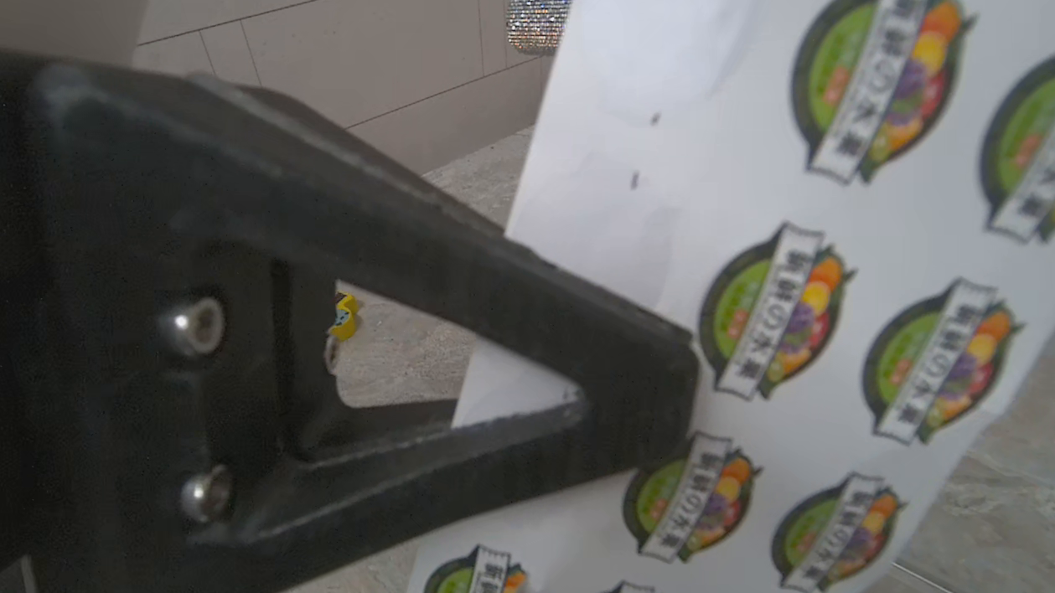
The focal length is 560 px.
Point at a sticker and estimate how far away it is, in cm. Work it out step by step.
Position in the image: (878, 54)
Opposite edges: (825, 10), (926, 133)
Span in the image = sqrt((926 - 825)^2 + (133 - 10)^2) = 159 px
True span: about 1.9 cm
Distance = focal length * true span / span in the image = 560 * 1.9 / 159 = 6.7 cm
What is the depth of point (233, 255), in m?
0.07
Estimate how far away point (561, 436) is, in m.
0.08
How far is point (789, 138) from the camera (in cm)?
7.2
